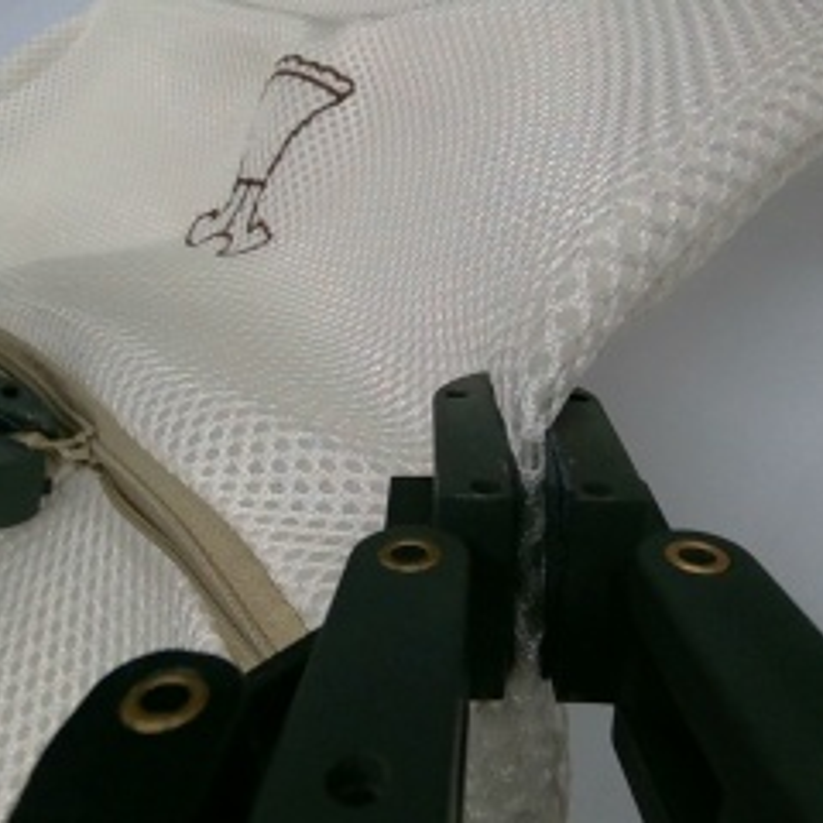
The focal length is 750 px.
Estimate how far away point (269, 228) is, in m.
0.243
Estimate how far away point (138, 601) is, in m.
0.154
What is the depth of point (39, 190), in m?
0.299
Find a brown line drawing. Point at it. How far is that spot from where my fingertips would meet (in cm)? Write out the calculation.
Where the fingertips would meet: pixel (503, 454), depth ≈ 11.2 cm
Brown line drawing: pixel (269, 156), depth ≈ 25.2 cm
Ahead = object depth − fingertip depth = 25.2 − 11.2 = 14.0 cm
Right of the fingertips ≈ -6.8 cm
Down from the fingertips ≈ -9.3 cm
Straight-line distance = √(ahead² + right² + down²) = √(14.0² + (-6.8)² + (-9.3)²) = 18.1 cm
